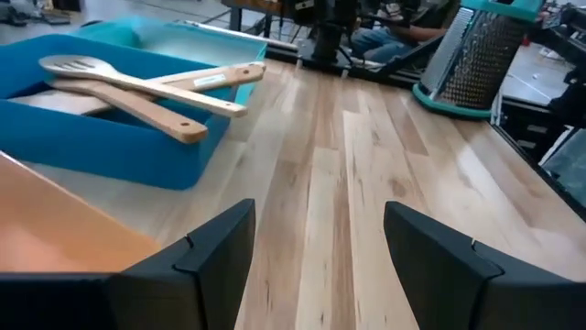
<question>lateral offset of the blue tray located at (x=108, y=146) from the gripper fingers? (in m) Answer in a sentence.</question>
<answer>To line the gripper up with the blue tray located at (x=108, y=146), it needs to move 0.185 m left.</answer>
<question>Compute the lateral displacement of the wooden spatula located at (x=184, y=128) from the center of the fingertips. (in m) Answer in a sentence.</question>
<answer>For the fingers to line up with the wooden spatula located at (x=184, y=128), the hand should shift 0.105 m left.</answer>
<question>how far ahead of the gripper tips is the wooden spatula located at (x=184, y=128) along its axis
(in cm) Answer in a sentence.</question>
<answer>Only counting the approach direction, the wooden spatula located at (x=184, y=128) is forward of the fingertip plane by 15.3 cm.</answer>
